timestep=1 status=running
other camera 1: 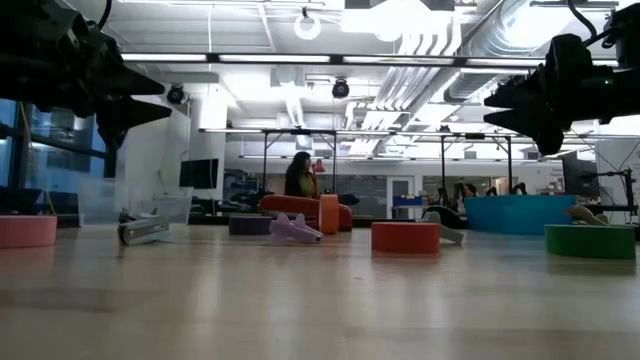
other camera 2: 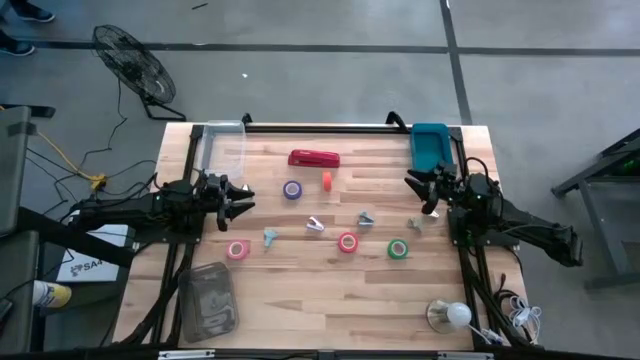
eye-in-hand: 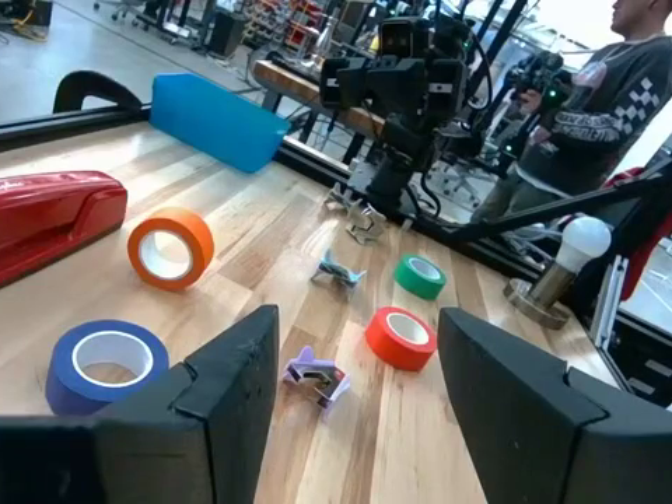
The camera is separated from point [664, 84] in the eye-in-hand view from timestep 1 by 146.3 cm.
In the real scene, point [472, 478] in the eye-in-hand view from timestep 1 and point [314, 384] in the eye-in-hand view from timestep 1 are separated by 13.4 cm, point to point.
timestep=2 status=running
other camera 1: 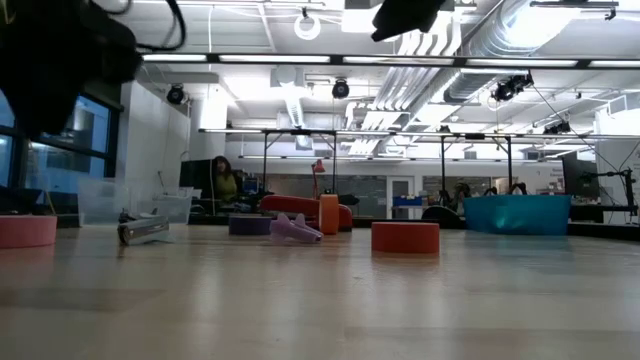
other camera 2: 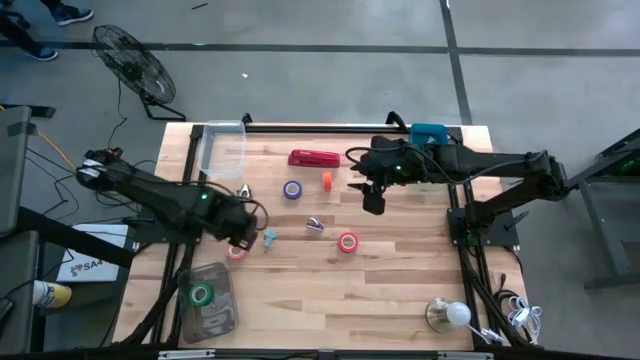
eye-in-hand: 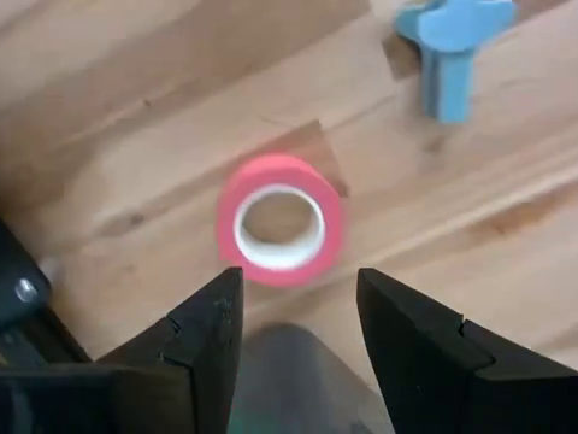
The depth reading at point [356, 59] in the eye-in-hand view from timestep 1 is 56.8 cm.
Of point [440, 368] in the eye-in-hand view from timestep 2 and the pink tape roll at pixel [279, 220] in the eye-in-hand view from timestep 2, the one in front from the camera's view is point [440, 368] in the eye-in-hand view from timestep 2.
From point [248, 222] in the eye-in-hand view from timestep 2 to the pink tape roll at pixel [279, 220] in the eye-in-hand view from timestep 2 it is 1.7 cm.
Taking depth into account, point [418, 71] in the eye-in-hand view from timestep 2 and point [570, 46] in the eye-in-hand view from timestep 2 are 7.4 cm apart.
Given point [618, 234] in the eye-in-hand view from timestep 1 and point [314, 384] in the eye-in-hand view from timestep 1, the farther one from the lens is point [618, 234] in the eye-in-hand view from timestep 1.
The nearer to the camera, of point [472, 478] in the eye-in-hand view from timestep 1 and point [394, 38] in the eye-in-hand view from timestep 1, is point [472, 478] in the eye-in-hand view from timestep 1.
